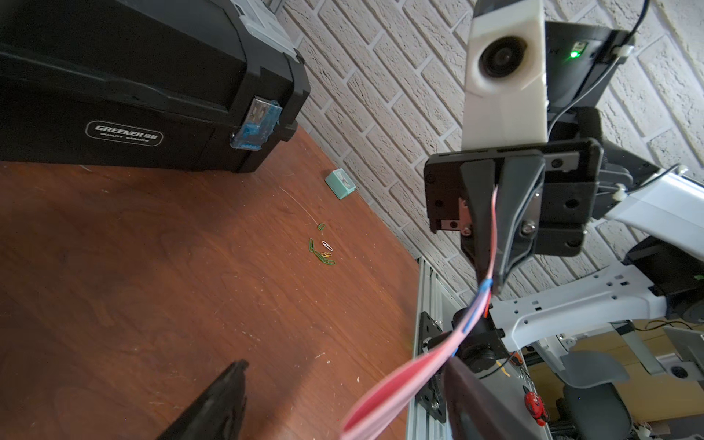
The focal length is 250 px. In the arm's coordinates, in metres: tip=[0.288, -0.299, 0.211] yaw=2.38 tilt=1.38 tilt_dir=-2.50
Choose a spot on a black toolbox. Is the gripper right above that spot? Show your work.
Black toolbox: pixel (133, 81)
Where the gripper would land: below the picture
Error right in the picture ~ -0.169 m
Error up in the picture ~ 0.196 m
Picture right, in the arm's axes = (cos(yaw), sin(yaw)) = (cos(2.38), sin(2.38)) = (-0.724, 0.690)
Picture up, in the arm's axes = (-sin(yaw), cos(yaw)) = (-0.690, -0.724)
Move = error right * picture right + error up * picture up = -0.169 * (-0.724, 0.690) + 0.196 * (-0.690, -0.724) = (-0.013, -0.259) m
New position = tip + move = (0.288, -0.299) + (-0.013, -0.259) = (0.275, -0.558) m
Distance to move = sqrt((-0.013)**2 + (-0.259)**2) = 0.259 m
Lined up (within 0.02 m)? 0.259 >= 0.02, so no
